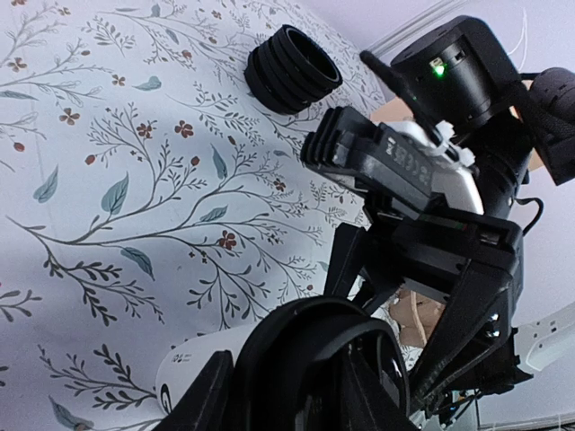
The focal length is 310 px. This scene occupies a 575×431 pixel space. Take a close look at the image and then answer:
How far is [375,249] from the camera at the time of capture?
0.605ft

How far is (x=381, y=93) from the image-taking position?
0.68 m

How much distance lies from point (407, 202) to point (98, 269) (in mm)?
164

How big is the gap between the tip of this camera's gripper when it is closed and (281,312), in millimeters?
19

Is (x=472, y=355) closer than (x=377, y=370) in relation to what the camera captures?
No

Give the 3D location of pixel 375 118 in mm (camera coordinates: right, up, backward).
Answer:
(168, 172, -537)

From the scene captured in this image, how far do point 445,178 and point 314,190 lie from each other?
0.20m

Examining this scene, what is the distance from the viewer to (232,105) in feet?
0.93

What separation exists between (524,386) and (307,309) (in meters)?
0.70

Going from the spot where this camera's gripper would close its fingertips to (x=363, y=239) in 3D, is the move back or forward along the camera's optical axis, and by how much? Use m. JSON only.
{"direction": "forward", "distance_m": 0.083}

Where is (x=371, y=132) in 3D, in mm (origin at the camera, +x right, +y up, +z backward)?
(31, 28, -104)

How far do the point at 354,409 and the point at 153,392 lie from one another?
135 mm

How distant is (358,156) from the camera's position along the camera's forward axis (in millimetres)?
97

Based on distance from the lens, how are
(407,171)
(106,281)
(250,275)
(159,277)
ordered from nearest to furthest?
(407,171), (106,281), (159,277), (250,275)

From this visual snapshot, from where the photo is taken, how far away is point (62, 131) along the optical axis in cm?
15.8

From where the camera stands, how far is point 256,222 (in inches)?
10.02

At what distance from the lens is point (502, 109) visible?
0.492 feet

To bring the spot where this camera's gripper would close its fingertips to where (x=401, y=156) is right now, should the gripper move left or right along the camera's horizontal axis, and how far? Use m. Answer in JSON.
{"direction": "right", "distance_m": 0.042}

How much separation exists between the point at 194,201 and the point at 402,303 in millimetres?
269

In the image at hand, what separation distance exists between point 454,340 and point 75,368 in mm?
186

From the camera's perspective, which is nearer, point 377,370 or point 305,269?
point 377,370

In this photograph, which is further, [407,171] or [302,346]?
[407,171]

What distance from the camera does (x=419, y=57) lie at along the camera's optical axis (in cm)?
15.0

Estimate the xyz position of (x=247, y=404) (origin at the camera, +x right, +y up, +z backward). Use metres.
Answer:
(-0.011, -0.055, -0.075)

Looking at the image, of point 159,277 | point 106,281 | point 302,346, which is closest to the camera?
point 302,346

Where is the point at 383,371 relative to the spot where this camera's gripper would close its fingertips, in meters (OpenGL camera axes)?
(0.039, -0.012, -0.013)

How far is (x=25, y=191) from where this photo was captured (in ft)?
0.43
